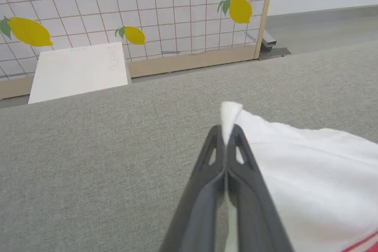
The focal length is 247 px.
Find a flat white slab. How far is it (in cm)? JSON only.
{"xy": [78, 71], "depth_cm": 62.0}
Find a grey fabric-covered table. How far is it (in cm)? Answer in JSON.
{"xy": [46, 186], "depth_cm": 19.1}
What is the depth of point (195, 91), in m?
0.281
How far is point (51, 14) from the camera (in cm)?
59.8
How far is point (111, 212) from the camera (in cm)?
17.8
